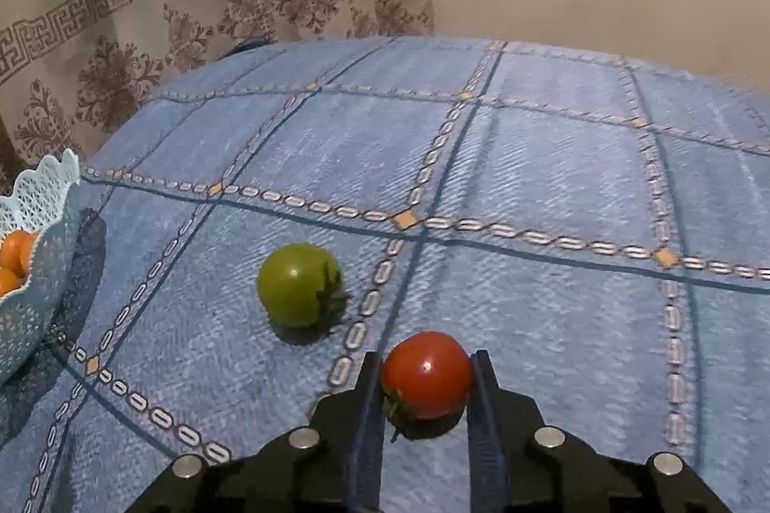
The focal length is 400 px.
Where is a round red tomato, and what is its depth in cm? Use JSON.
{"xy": [426, 375], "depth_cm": 10.7}
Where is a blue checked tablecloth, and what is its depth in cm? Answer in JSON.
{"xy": [558, 160], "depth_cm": 21.1}
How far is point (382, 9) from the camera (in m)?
0.867
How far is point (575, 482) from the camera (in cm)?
6.1
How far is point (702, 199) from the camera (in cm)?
18.2
